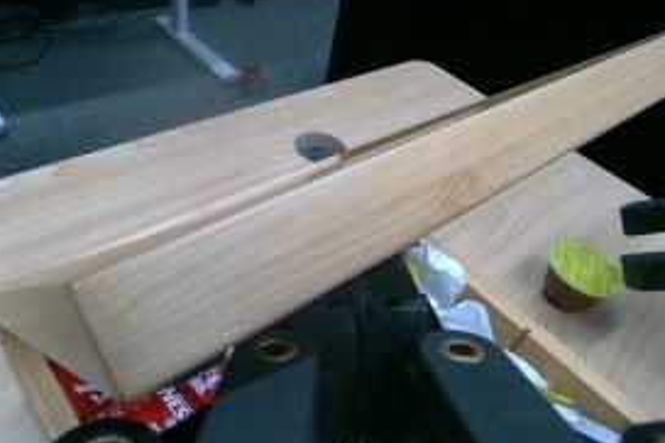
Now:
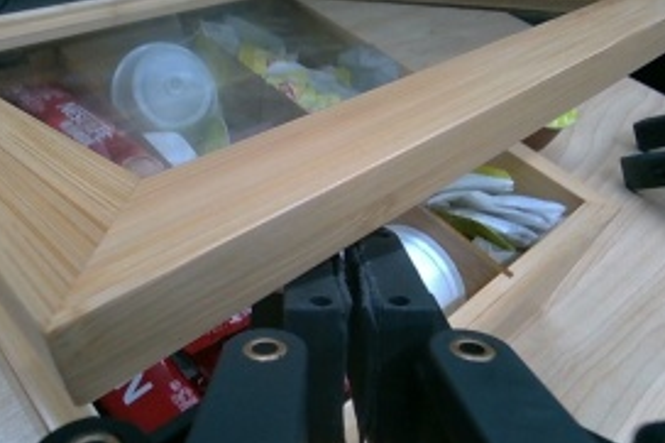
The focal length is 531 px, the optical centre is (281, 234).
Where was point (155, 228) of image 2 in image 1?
out of view
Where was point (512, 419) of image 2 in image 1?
on the gripper
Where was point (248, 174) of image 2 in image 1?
out of view
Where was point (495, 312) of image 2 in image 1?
out of view
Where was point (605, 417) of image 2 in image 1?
out of view
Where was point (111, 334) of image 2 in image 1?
on the gripper
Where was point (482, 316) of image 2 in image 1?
out of view
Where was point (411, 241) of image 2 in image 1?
out of view
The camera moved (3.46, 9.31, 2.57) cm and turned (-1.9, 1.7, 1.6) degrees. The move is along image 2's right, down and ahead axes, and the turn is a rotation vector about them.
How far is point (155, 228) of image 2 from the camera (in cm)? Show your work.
Match in image 1: out of view, so can't triangulate
Estimated depth ≈ 7.6 cm
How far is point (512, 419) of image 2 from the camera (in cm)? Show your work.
Match in image 1: it moves with the camera, so can't triangulate
Estimated depth ≈ 5.7 cm
